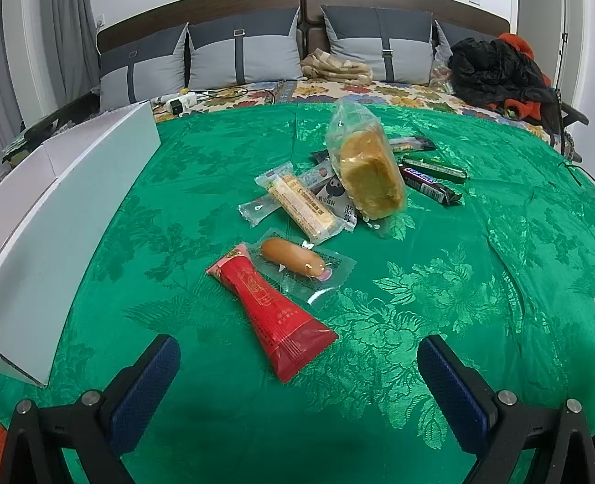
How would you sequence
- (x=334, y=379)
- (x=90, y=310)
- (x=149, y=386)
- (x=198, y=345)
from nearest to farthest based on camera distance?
(x=149, y=386), (x=334, y=379), (x=198, y=345), (x=90, y=310)

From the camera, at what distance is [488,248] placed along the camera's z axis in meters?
0.25

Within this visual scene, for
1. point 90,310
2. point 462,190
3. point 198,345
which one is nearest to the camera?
point 198,345

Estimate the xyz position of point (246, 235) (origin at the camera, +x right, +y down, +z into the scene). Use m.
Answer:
(-0.052, -0.007, 0.283)

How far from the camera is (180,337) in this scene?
199mm

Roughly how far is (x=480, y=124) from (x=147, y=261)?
761mm

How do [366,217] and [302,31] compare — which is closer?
[366,217]

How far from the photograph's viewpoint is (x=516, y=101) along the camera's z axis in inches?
33.31

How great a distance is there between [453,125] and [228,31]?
115.6 cm

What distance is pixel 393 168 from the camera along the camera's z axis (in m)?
0.23

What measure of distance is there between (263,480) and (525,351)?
0.22 meters

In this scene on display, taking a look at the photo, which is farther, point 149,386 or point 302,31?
point 302,31

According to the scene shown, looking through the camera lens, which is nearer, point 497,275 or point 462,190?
point 497,275

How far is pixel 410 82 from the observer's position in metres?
1.16

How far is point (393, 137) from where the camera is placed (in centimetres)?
45.5

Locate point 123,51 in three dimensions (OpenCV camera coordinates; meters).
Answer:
(-0.964, -1.078, 1.072)

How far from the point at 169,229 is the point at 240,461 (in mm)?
251

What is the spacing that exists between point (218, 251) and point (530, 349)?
1.004 ft

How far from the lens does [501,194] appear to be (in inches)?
12.83

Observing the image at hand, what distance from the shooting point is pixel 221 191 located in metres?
0.35

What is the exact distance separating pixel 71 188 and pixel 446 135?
2.007 feet

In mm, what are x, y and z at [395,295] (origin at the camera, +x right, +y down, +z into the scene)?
(80, 44, 218)

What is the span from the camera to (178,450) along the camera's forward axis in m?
0.14
